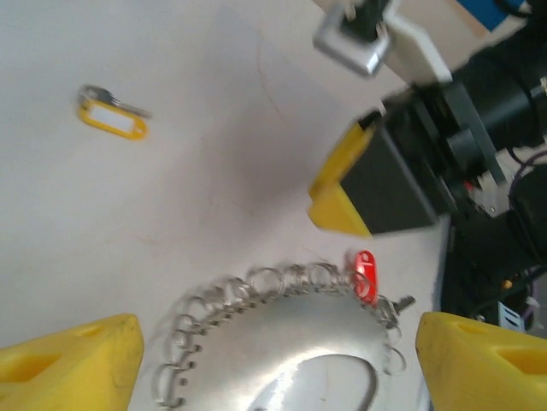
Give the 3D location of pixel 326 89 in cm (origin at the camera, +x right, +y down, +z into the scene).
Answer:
(6.7, -14.9, 43.2)

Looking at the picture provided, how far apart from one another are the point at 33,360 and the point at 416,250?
1.140 feet

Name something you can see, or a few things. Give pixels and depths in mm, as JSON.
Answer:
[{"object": "pale tabletop", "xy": [214, 129], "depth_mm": 302}, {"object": "yellow plastic tag", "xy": [112, 119], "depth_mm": 252}]

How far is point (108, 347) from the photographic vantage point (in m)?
0.08

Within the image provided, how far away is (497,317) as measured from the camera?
1.168 feet

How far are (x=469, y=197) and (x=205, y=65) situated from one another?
0.39 m

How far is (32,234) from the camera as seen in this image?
19.1 centimetres

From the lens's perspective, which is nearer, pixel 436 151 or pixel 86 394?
pixel 86 394

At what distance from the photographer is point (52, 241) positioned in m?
0.19

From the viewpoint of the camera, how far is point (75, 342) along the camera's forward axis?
7.6 centimetres

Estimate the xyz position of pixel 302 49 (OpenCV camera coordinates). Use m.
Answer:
(0.038, -0.213, 0.458)

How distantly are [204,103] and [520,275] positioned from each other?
1.324ft

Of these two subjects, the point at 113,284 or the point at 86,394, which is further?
the point at 113,284

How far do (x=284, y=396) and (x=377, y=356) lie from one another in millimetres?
89

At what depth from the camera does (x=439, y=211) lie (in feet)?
0.57

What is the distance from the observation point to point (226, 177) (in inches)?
11.04

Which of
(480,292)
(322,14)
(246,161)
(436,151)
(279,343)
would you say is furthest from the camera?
(322,14)

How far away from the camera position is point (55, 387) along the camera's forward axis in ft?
0.20
